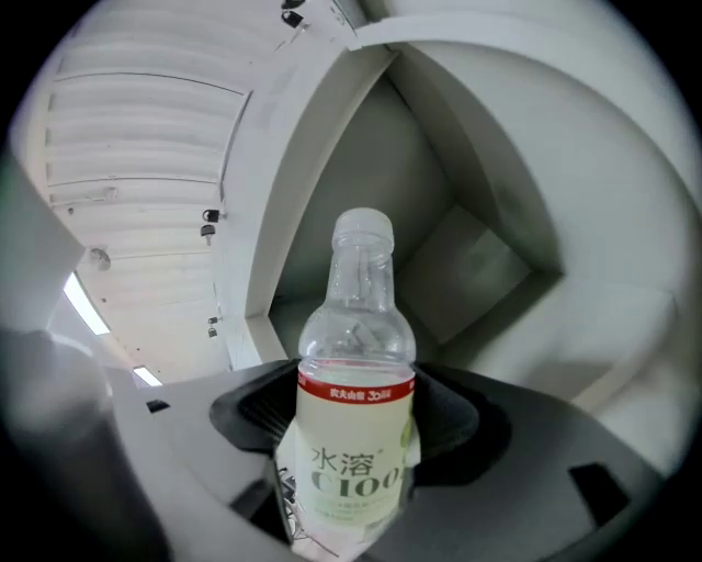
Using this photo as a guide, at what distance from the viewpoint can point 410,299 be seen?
45.1 centimetres

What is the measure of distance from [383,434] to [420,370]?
0.115 feet

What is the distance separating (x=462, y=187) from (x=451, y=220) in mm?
132

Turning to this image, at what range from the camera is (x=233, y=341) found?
266 mm

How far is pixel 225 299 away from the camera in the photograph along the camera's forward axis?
258 mm

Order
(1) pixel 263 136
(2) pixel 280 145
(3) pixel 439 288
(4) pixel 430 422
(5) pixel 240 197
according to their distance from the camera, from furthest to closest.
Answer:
(3) pixel 439 288 → (5) pixel 240 197 → (1) pixel 263 136 → (2) pixel 280 145 → (4) pixel 430 422

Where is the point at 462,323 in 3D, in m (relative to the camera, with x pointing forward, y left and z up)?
(0.355, -0.266, -0.103)

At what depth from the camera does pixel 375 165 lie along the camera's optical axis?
156 mm

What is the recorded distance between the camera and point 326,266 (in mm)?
237

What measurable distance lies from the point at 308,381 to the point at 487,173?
0.242 meters

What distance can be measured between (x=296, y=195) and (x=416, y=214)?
245 millimetres

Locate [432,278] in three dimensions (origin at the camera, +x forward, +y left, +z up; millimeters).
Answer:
(401, -204, 7)

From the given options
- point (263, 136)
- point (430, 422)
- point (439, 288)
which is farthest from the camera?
point (439, 288)

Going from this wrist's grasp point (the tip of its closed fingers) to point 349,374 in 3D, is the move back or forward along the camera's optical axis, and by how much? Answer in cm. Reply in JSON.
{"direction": "back", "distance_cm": 4.7}

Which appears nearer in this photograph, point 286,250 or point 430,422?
point 430,422

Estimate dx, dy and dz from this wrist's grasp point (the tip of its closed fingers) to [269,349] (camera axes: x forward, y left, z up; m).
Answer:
(0.047, 0.079, -0.018)

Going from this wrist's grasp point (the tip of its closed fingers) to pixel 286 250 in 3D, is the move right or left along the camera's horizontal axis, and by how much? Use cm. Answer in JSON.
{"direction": "left", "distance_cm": 4.6}

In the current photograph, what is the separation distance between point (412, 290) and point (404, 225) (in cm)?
21.5

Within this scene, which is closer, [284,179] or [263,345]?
[284,179]

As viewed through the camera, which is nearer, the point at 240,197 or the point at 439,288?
the point at 240,197

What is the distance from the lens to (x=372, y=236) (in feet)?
0.288

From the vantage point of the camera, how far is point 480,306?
325mm

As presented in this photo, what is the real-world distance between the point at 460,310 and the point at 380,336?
38.4 centimetres

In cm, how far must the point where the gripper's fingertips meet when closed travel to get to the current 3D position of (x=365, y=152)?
18.2

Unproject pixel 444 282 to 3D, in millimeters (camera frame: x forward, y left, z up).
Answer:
(379, -226, -4)

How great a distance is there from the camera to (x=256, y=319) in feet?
0.550

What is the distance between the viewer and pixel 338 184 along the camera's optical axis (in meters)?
0.153
